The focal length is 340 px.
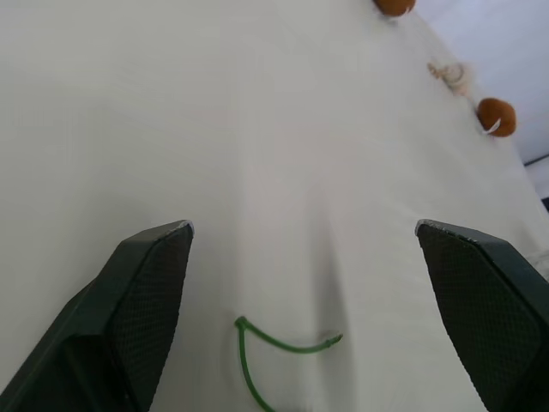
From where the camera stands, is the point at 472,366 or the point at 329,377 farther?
the point at 329,377

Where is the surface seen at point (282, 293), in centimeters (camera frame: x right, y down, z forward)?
(0.3, 3.3, 12.8)

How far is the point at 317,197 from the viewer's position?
6.65 inches

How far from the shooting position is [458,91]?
570mm

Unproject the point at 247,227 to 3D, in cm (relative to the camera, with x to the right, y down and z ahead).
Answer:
(-1.1, 0.8, 13.0)

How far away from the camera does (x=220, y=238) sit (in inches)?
4.66

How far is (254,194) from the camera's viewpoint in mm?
140

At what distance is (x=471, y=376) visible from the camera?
0.074 metres

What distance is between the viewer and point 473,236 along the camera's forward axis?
0.078 metres

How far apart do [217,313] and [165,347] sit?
0.093 feet

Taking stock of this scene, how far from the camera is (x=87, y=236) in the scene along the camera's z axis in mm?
86

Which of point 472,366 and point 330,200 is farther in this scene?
point 330,200

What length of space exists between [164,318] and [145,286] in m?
0.013

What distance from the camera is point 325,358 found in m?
0.129

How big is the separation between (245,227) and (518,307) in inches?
3.50

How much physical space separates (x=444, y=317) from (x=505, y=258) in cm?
2.5

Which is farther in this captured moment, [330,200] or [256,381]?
[330,200]

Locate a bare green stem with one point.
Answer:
(293, 348)
